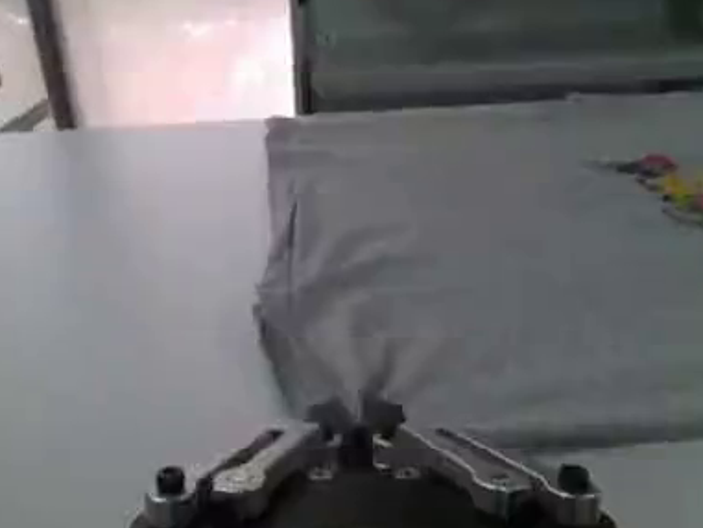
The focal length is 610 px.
Would you say point (x=469, y=268) or point (x=244, y=213) is farther from the camera?
=> point (x=244, y=213)
Estimate how far from the lens point (x=663, y=517) is. A rough figure will do.
=> 20 cm
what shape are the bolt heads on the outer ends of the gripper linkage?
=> They're round, like short cylinders.
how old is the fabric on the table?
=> Can't tell its age from a photo.
depth check: point (x=604, y=276) beyond point (x=517, y=220)?
=> no
Verify: the cloth at (x=554, y=287) has smaller depth from the camera than point (x=220, y=362).
=> no
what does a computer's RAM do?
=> It temporarily holds the data and programs the computer is actively using.
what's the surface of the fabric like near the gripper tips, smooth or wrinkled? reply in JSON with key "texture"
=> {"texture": "wrinkled"}
